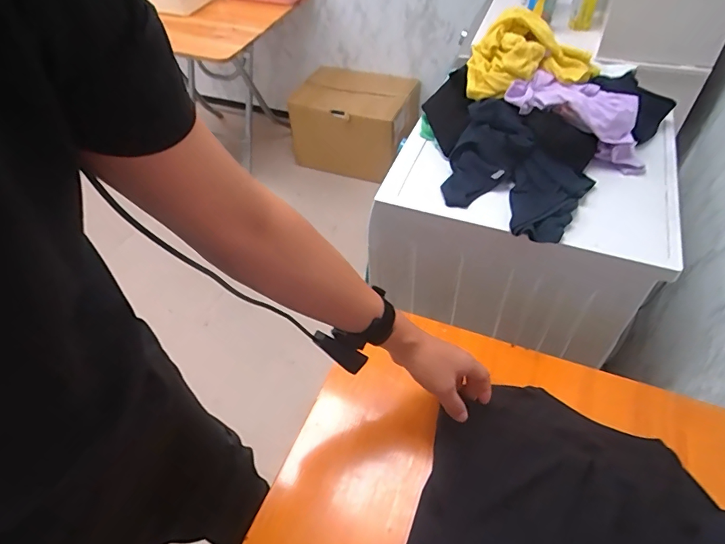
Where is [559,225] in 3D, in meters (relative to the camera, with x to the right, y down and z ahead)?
(0.336, -0.079, 0.769)

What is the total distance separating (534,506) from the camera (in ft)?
1.923

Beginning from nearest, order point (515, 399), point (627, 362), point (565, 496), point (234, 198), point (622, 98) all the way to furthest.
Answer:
point (234, 198), point (565, 496), point (515, 399), point (622, 98), point (627, 362)

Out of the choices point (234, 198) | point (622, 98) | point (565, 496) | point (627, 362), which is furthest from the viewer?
point (627, 362)

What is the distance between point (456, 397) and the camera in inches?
23.52

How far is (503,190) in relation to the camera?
2.870 ft

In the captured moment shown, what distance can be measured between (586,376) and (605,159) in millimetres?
443

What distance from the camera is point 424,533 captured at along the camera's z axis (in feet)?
1.924

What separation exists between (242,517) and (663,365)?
0.907 metres

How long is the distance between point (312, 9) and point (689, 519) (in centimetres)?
206.5

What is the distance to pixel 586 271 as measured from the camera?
0.759 m

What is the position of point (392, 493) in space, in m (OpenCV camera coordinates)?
(0.041, 0.300, 0.619)

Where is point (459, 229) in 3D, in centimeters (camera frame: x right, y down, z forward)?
(17.9, -7.8, 83.4)

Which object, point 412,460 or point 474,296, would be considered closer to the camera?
point 412,460

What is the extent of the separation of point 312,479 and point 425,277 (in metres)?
0.445

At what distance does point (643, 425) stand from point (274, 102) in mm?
2085

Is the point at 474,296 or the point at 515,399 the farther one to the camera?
the point at 474,296

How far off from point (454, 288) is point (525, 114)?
357 millimetres

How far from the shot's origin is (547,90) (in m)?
0.835

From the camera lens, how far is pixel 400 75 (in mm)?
2023

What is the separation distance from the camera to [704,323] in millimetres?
818

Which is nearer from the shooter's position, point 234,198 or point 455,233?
point 234,198

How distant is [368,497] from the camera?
619 mm
